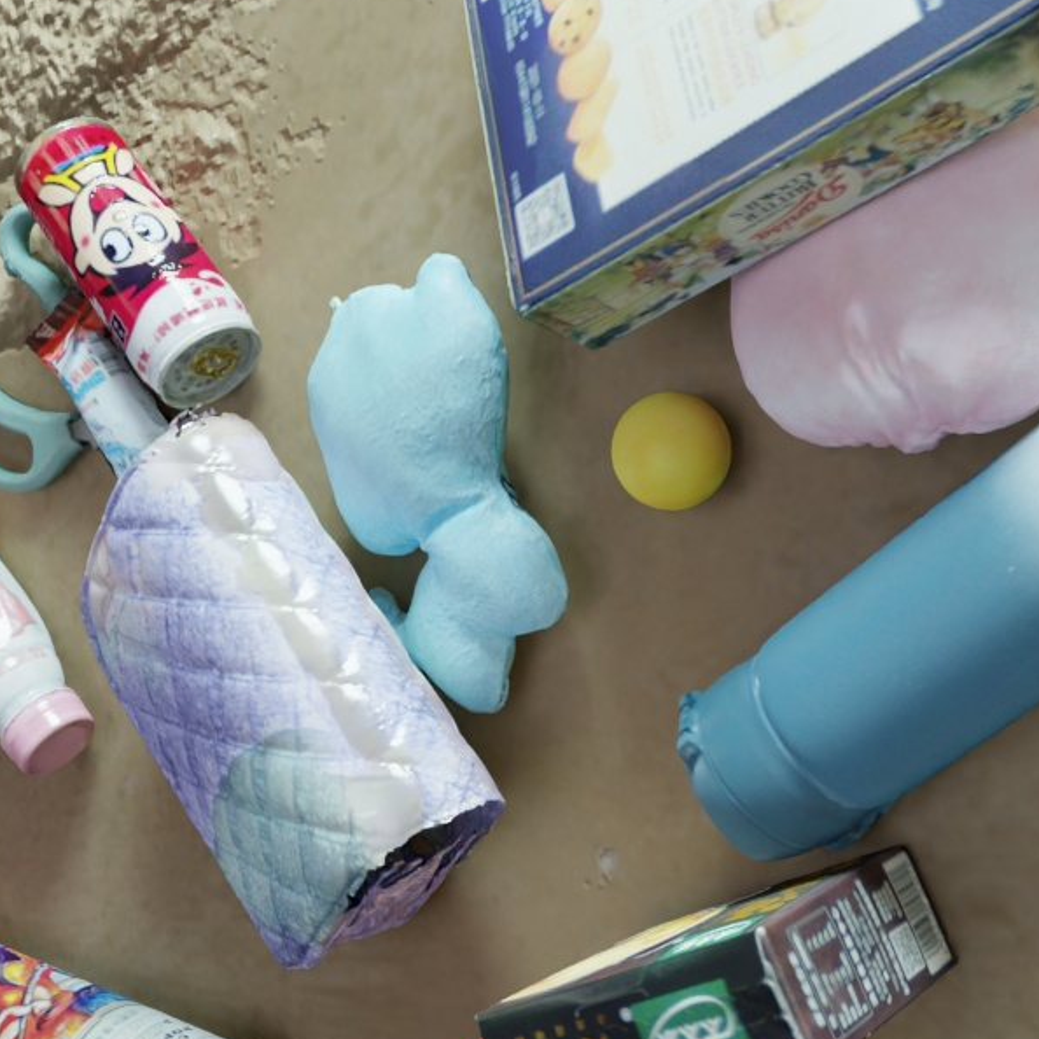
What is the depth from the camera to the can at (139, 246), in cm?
69.6
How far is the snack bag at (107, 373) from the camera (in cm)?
71.0
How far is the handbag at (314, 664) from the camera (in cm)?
62.9
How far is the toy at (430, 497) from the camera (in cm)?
60.5
